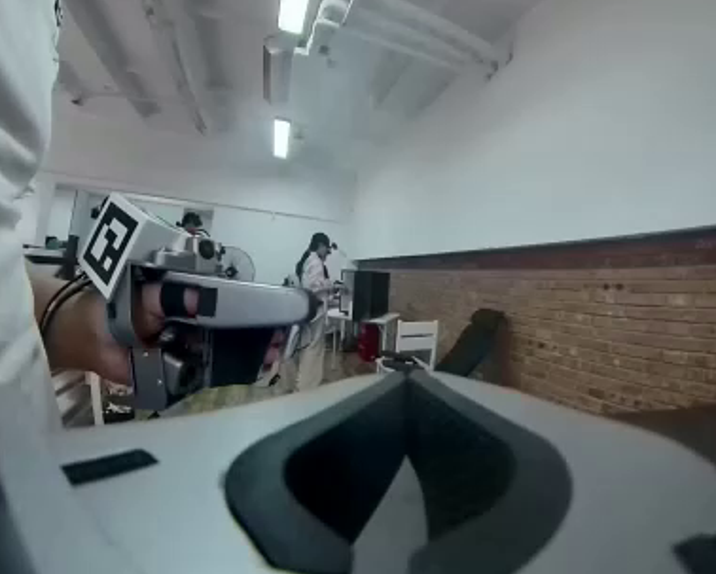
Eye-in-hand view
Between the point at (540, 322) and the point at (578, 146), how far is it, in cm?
Approximately 100.8 centimetres.
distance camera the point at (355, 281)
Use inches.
Approximately 105.6 inches.
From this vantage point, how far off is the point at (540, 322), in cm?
Approximately 146.2 centimetres.
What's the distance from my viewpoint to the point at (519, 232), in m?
Approximately 1.469 metres.
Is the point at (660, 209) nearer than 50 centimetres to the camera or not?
No.
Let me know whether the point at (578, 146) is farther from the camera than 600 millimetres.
Yes.
